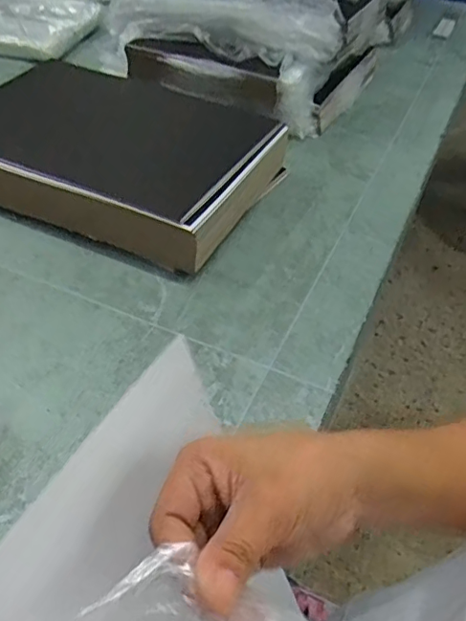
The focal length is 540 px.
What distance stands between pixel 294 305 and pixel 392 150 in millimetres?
371

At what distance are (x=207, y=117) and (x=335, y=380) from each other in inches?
19.13

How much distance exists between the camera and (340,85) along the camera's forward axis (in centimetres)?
82.9

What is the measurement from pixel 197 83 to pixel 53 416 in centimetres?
54.1

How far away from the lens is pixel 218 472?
0.756 ft

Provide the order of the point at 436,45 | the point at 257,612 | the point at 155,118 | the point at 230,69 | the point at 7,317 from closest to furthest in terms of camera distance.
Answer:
1. the point at 257,612
2. the point at 7,317
3. the point at 230,69
4. the point at 155,118
5. the point at 436,45

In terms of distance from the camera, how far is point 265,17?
2.567 feet

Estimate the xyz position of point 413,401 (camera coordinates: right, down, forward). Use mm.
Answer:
(543, 275, 1633)

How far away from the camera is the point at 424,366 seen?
5.481 feet

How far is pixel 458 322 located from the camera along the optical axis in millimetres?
1807

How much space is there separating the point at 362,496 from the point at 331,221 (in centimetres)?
45.9

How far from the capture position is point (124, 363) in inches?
19.69

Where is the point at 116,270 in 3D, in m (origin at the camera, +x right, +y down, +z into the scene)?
(-0.127, -0.043, 0.587)

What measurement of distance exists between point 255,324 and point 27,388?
0.225 metres

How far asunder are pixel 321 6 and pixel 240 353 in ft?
1.669

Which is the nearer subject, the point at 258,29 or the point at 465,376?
the point at 258,29

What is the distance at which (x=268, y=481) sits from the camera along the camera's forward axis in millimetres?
225

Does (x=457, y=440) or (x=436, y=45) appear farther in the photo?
(x=436, y=45)

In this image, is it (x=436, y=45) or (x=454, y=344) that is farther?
(x=454, y=344)

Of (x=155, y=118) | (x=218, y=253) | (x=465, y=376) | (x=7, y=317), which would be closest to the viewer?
(x=7, y=317)

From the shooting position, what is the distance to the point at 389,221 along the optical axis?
686 millimetres

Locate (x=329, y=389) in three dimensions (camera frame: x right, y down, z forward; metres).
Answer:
(0.087, 0.073, 0.490)

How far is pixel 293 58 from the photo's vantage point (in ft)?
2.490
